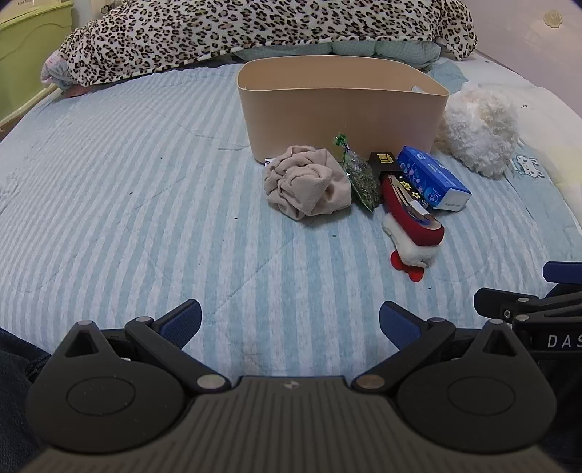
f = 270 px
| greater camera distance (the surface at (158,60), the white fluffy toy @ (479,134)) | the surface at (158,60) |
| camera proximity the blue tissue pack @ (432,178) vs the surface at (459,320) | the surface at (459,320) |
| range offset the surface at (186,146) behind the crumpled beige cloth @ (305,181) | 146 millimeters |
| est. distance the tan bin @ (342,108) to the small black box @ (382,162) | 87 millimeters |
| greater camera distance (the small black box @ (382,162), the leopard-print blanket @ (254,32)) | the leopard-print blanket |
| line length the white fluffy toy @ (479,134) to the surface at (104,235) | 558 millimeters |
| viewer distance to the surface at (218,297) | 242 millimeters |
